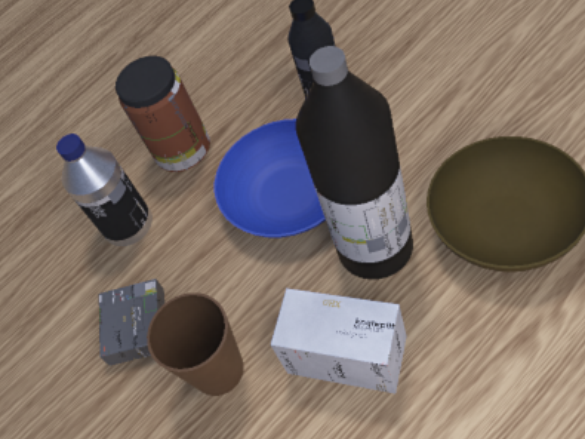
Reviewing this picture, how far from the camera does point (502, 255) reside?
83.5cm

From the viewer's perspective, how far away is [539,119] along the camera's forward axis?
3.038 feet

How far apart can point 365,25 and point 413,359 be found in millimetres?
507

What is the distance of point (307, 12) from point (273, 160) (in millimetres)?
195

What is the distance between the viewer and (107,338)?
33.79 inches

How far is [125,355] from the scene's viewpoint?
85.4 cm

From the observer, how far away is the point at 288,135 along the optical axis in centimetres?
97.0

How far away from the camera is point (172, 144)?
95.3 centimetres

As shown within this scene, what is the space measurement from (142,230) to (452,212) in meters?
0.385

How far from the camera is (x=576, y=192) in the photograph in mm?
830

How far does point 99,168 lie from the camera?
0.858 meters

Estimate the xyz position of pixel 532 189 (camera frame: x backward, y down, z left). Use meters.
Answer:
(-0.869, -0.035, -0.270)

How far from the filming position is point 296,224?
2.990 feet

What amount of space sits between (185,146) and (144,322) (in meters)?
0.242

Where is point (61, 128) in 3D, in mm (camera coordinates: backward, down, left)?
(-1105, -138, 349)

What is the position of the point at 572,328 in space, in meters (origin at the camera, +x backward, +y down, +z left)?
(-0.782, 0.110, -0.282)
